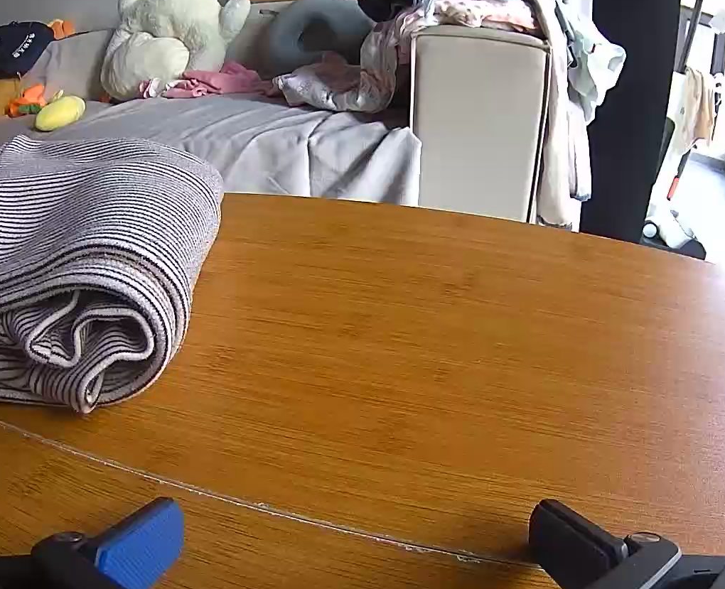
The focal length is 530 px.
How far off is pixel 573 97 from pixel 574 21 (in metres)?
0.200

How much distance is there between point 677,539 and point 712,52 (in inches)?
165.60

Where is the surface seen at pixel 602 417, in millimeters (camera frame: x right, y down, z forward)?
(95, 46, 190)

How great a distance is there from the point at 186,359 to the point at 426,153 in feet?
2.612

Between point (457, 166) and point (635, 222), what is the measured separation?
0.780 meters

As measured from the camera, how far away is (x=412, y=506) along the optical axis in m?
0.154

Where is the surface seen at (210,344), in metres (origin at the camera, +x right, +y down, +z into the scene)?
(-0.068, 0.021, 0.230)

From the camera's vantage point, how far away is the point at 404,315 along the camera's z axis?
9.84 inches

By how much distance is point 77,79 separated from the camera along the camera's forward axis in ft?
5.423

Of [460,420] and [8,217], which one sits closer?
[460,420]

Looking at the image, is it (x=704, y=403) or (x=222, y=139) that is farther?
(x=222, y=139)

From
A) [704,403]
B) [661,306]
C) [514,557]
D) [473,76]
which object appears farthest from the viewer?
[473,76]

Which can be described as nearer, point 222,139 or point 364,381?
point 364,381

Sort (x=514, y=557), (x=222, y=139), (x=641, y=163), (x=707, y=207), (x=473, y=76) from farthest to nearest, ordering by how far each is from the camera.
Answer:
1. (x=707, y=207)
2. (x=641, y=163)
3. (x=222, y=139)
4. (x=473, y=76)
5. (x=514, y=557)

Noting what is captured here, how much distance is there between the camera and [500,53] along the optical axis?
82.2cm

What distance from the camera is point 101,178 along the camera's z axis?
232mm

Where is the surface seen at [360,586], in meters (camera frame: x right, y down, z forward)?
(0.000, 0.079, 0.129)

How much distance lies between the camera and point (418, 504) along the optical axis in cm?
15.5

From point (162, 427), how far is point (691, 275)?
1.073 ft

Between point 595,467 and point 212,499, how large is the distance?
0.132 meters

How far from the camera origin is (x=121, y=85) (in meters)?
1.498

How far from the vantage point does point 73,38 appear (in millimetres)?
1658

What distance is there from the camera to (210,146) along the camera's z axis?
3.381 feet
